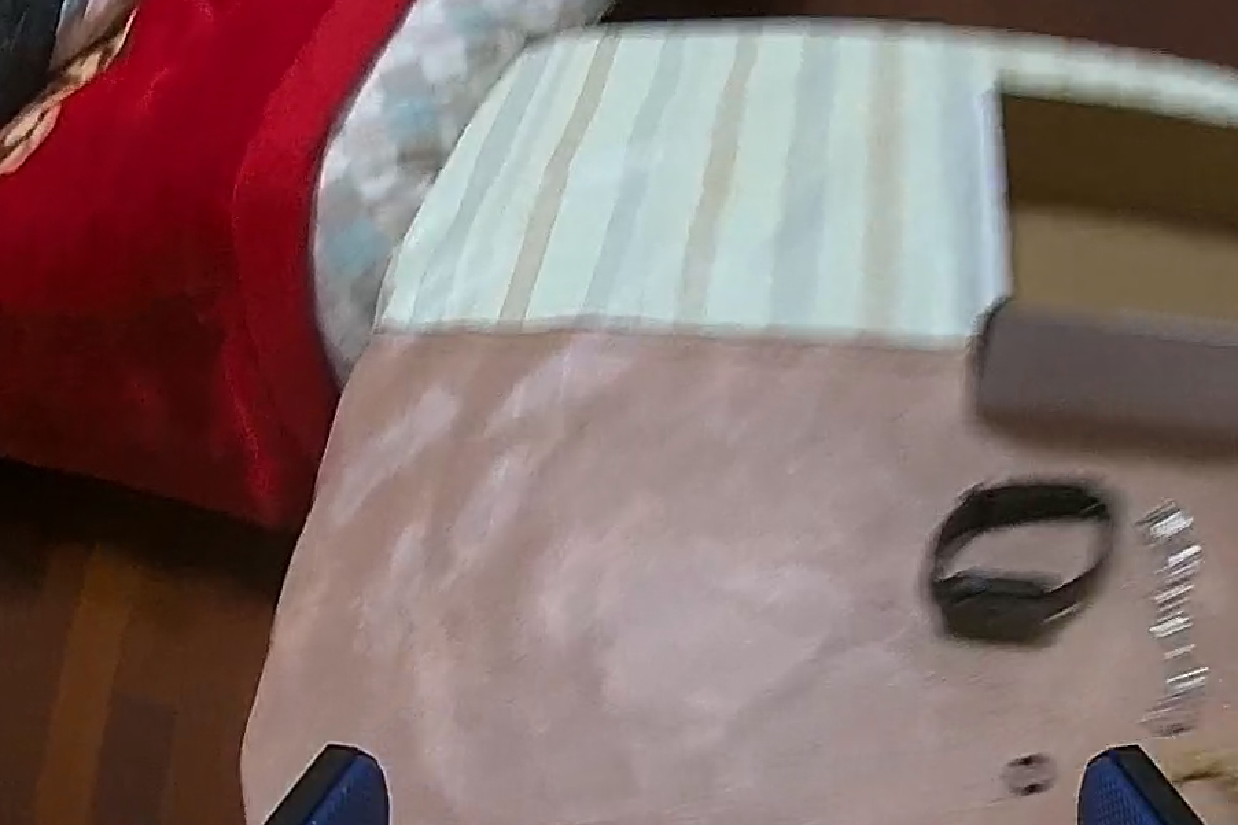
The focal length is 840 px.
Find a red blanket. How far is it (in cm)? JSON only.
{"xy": [92, 295], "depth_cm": 42.0}
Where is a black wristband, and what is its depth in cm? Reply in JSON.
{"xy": [984, 606], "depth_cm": 27.3}
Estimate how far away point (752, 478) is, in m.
0.320
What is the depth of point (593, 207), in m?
0.386
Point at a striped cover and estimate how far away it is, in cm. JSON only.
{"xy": [787, 179], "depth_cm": 37.8}
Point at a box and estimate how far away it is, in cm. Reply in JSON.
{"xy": [1205, 277], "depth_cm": 32.7}
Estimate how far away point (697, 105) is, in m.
0.408
